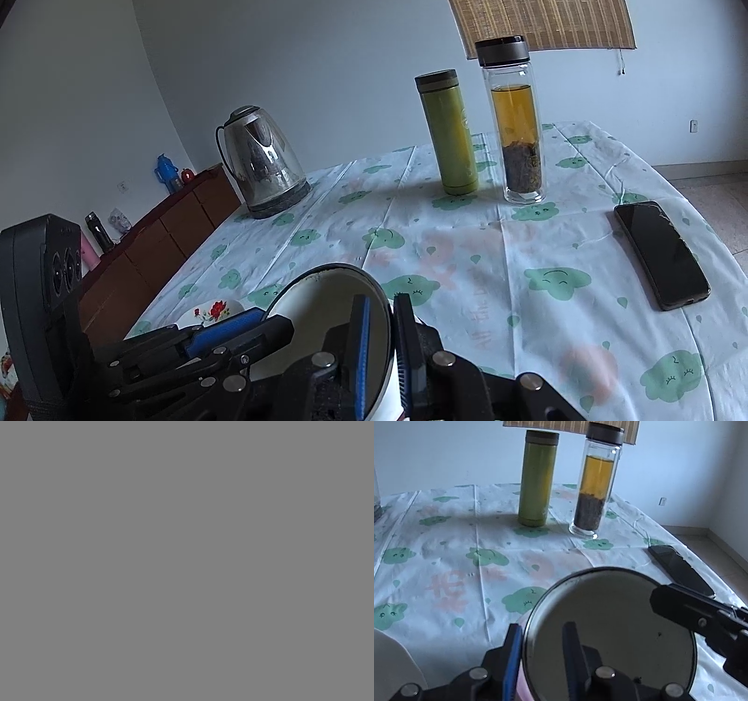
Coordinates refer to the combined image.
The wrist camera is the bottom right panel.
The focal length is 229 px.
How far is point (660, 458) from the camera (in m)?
1.877
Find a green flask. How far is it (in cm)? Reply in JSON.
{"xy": [537, 477], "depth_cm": 39.3}
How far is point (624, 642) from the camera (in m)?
0.145
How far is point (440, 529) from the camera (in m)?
0.399
